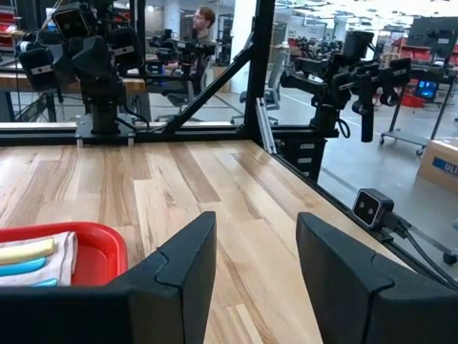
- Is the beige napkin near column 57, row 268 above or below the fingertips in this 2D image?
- below
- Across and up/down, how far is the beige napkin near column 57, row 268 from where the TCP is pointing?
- left: 0.19 m / down: 0.14 m
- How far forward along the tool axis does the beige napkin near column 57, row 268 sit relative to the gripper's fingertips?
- 0.16 m
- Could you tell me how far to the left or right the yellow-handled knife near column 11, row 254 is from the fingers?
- left: 0.25 m
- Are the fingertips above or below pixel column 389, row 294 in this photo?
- above
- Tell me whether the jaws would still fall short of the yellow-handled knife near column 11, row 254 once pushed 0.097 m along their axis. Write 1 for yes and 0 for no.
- 1
